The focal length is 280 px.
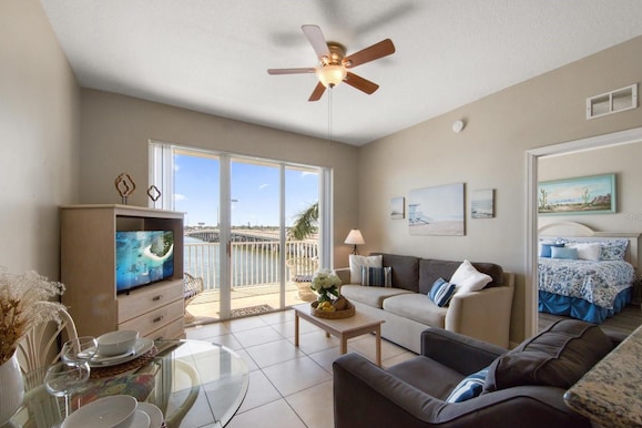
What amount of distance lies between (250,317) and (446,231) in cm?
283

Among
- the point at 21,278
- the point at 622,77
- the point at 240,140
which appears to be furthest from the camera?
the point at 240,140

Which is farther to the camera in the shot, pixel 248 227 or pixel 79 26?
pixel 248 227

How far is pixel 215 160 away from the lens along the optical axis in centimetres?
371

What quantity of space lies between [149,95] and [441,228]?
380 cm

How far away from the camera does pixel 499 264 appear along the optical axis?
305 centimetres

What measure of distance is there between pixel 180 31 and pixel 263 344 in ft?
9.57

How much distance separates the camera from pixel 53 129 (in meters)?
2.02

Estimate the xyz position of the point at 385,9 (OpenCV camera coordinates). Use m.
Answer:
(0.42, -1.36, 1.87)

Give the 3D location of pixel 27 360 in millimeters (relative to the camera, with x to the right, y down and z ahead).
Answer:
(-1405, 703, 1272)

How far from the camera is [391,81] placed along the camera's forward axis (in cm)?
279

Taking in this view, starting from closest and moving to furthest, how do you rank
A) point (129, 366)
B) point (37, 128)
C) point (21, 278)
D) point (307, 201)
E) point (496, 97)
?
point (21, 278), point (129, 366), point (37, 128), point (496, 97), point (307, 201)

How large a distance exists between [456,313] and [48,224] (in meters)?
3.28

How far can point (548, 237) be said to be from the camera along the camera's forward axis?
17.7 feet

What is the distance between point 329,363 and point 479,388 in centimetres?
172

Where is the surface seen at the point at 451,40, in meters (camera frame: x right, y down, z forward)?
(1.00, -1.34, 2.19)

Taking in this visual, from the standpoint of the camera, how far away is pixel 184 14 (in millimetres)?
1889

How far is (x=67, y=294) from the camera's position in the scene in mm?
2097

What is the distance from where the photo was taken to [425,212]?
379 centimetres

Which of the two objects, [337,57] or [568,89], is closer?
[337,57]

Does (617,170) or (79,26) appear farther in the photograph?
(617,170)

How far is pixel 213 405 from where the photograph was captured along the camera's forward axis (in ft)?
3.70

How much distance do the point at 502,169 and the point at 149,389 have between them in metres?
3.48
